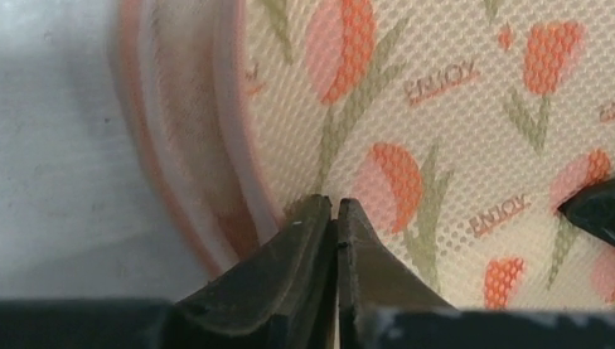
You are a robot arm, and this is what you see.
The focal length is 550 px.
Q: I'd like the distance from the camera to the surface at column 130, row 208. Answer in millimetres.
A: Approx. 138 mm
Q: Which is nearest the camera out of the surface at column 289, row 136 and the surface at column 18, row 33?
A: The surface at column 18, row 33
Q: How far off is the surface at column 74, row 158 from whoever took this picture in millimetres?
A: Approx. 129 mm
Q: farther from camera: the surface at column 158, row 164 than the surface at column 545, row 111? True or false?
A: False
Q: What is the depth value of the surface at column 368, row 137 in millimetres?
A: Approx. 150 mm
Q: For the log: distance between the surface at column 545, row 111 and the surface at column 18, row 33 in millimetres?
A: Approx. 140 mm
